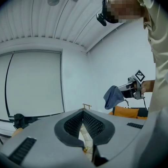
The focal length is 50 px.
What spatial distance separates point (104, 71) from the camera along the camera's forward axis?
4.623 feet

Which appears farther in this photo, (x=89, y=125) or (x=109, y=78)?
(x=109, y=78)

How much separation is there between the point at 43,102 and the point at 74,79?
3.454 feet

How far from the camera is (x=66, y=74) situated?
131.9 centimetres

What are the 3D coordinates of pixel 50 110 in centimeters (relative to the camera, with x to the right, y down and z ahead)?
(-89.0, 71.2, 105.4)

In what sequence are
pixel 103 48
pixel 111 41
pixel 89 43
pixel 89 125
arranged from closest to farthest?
pixel 89 125 < pixel 111 41 < pixel 103 48 < pixel 89 43

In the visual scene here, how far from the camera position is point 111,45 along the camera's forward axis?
116.8 cm

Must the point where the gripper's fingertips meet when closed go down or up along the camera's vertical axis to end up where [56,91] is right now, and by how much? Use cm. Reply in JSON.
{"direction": "down", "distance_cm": 15.3}

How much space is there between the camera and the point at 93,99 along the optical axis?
5.465ft

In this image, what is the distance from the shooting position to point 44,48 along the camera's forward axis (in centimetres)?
106.9

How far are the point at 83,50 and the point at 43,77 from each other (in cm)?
172.1

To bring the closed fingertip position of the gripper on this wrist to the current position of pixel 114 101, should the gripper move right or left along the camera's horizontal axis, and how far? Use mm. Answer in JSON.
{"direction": "right", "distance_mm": 180}

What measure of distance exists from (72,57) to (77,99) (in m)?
1.356

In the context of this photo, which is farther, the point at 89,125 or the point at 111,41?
the point at 111,41

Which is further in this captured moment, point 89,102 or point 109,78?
point 89,102

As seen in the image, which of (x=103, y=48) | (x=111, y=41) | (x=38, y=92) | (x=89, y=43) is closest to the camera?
(x=38, y=92)

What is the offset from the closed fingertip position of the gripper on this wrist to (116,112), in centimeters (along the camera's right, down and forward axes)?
(74.6, 58.9, 81.0)

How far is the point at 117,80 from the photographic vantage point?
3.700ft

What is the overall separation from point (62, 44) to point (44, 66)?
0.934 metres

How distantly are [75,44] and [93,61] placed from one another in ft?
3.138

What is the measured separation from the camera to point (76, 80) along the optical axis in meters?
1.437

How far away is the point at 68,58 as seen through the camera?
1439mm

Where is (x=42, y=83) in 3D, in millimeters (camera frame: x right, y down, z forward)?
(-1087, -3, 1077)

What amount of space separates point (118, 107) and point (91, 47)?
6.818 ft

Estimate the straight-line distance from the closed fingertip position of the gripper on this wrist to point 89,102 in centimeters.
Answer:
155.0

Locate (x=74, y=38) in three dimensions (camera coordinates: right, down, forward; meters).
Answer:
(-0.324, -1.579, 1.351)

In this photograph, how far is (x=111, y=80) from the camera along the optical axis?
126.5 centimetres
